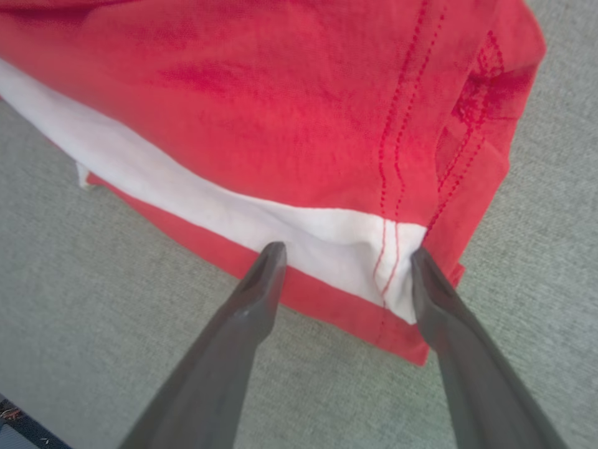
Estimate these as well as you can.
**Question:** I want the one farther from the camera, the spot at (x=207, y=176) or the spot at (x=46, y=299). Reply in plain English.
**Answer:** The more distant is the spot at (x=46, y=299).

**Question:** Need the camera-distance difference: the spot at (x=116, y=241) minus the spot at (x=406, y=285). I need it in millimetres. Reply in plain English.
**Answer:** 35 millimeters, approximately.

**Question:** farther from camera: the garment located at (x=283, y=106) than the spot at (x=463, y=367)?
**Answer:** yes

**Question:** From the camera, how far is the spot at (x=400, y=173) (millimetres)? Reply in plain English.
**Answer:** It's roughly 99 millimeters from the lens.

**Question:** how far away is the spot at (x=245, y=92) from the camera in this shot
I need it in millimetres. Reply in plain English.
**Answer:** About 112 millimeters.

